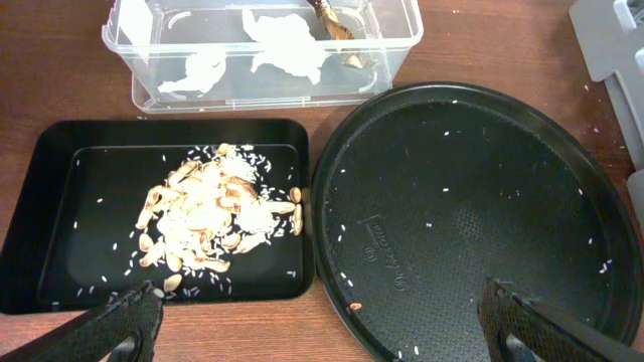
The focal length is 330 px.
From where the picture was taken, the spot at column 588, row 210 is about 39.0 cm away.
The vector from the spot at column 374, row 268 to the spot at column 588, row 210 has a length of 27.6 cm.
The z-distance from the camera to the spot at column 343, row 136 is 38.5 cm.
From the viewpoint of this photo, the spot at column 193, row 205 is 33.9 cm away.
The spot at column 275, row 137 appears at a camera distance of 38.0 cm.
Going straight from the spot at column 275, row 137 to the spot at column 617, row 231 covers 41.1 cm.
From the lens, the spot at column 249, row 232 is about 34.1 cm away.
